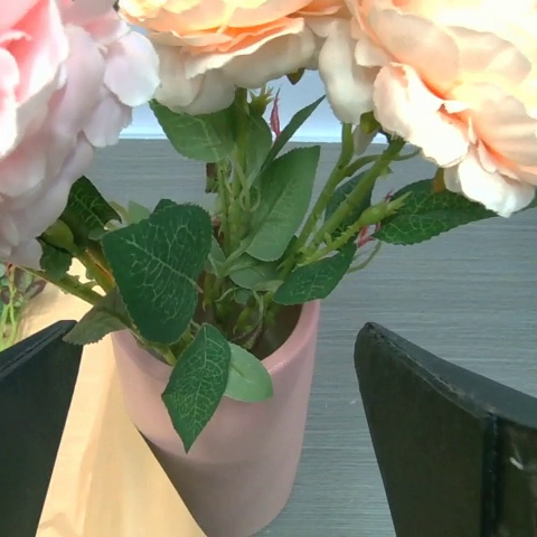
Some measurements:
(1) Which has less clearance from the photo's top edge, the vase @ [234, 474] or the peach blossom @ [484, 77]?
Solution: the peach blossom
(2) With a gradient filter shading the lower part of the frame, which of the leaf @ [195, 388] or the vase receives heavier shading?
Solution: the vase
(3) If the peach blossom were pushed sideways toward the image's nearest edge, would it go left or right?
Solution: right
(4) Suppose the picture is spun 180°: on which side of the leaf does the peach blossom land, left or right?
Solution: left
(5) Taking image rows numbered from the bottom, is the row of the leaf minus the row of the peach blossom positive or negative?
Solution: negative
